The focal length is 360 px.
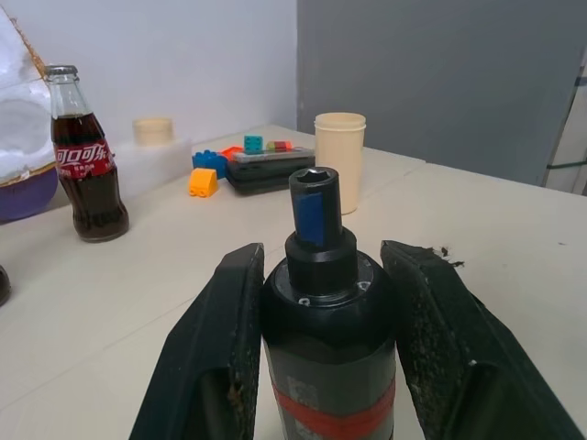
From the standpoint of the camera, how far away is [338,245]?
7.8 centimetres

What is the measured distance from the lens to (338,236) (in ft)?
0.257

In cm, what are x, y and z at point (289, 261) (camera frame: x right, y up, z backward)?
(-0.1, -0.9, -8.1)

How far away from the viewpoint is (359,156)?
1.445ft

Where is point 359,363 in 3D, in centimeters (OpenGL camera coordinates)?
(1.4, -3.0, -7.8)

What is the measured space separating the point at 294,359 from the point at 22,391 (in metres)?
0.247

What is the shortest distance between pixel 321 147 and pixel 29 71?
0.346m

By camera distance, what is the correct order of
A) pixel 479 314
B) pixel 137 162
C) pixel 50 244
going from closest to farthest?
1. pixel 479 314
2. pixel 50 244
3. pixel 137 162

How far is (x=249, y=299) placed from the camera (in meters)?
0.072

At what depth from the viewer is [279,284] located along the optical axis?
84mm

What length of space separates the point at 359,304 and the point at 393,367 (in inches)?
0.91

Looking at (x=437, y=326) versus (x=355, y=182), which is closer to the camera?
(x=437, y=326)

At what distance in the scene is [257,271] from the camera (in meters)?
0.085

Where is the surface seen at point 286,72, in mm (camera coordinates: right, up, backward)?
(-16, 368, -883)

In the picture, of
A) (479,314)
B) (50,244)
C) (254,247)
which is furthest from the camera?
(50,244)

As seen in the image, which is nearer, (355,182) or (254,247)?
(254,247)

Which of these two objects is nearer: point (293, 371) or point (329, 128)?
point (293, 371)

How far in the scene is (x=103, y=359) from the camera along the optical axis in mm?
259

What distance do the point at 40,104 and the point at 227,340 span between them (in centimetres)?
48.6

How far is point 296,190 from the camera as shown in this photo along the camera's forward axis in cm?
7.5

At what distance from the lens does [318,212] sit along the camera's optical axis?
75 millimetres

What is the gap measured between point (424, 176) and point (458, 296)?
55.4cm
